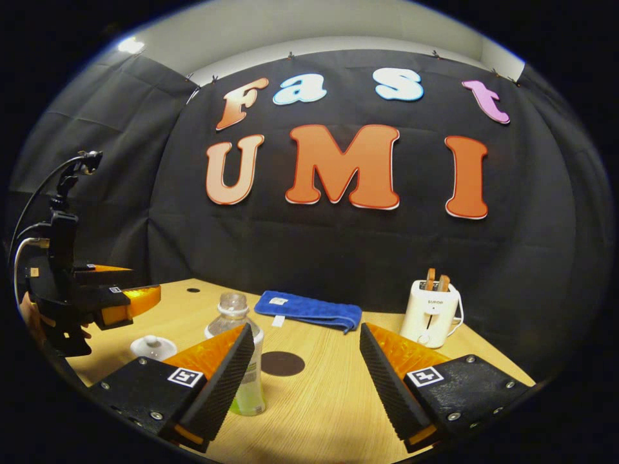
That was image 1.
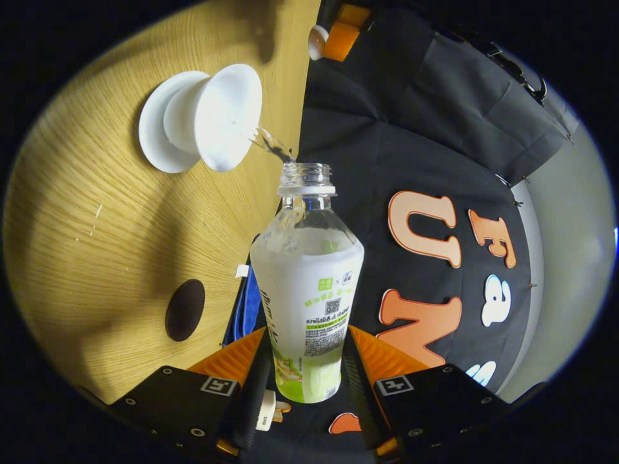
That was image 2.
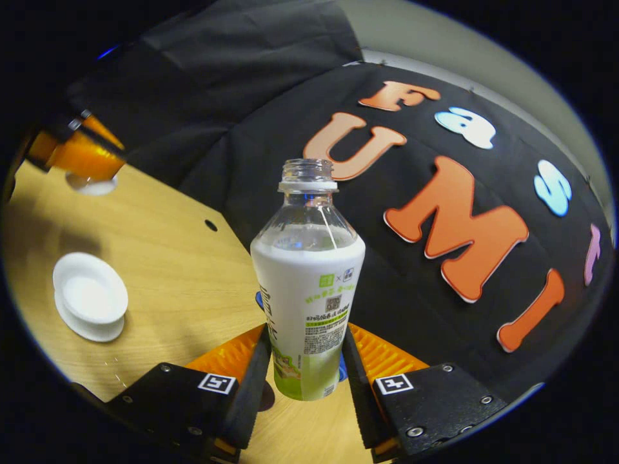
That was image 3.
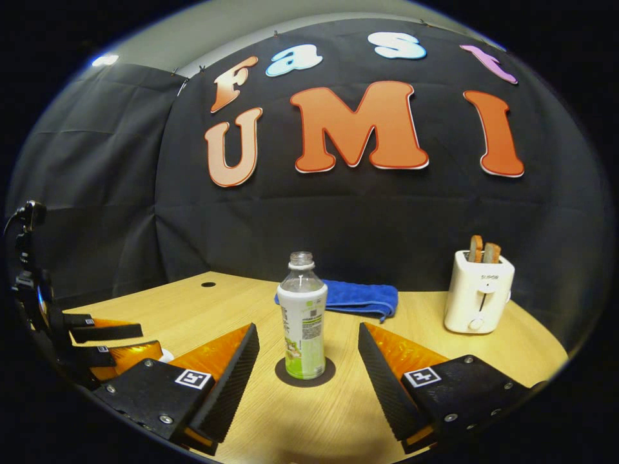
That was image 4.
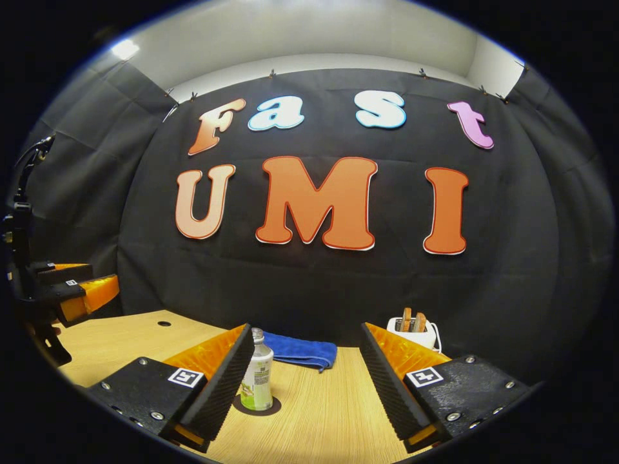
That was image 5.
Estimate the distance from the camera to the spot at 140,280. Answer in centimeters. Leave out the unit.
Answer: 62
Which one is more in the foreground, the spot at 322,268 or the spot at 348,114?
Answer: spot at 322,268
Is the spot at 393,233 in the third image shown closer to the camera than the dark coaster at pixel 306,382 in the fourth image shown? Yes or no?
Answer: No.
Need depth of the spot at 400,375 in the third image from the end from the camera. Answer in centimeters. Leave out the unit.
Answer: 6
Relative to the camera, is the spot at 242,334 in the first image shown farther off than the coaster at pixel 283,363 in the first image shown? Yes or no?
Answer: No.
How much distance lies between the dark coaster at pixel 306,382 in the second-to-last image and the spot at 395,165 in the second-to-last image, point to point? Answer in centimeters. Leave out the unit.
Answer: 49
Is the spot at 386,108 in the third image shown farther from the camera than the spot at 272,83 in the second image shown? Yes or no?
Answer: Yes.
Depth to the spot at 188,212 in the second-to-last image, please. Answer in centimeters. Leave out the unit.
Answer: 70
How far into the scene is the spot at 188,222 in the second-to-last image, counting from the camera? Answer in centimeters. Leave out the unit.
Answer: 70
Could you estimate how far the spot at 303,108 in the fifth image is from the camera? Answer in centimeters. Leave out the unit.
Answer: 66
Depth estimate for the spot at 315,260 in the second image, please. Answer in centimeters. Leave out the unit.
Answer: 8
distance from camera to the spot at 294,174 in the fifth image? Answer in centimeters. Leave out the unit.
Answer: 57
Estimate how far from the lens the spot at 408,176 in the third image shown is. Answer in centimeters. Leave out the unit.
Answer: 47
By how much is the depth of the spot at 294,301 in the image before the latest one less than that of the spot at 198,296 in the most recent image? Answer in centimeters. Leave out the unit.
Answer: 42
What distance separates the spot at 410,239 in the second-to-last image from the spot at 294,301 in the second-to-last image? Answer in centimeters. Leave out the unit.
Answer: 36
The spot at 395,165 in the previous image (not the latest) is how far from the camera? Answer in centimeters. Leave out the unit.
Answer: 41
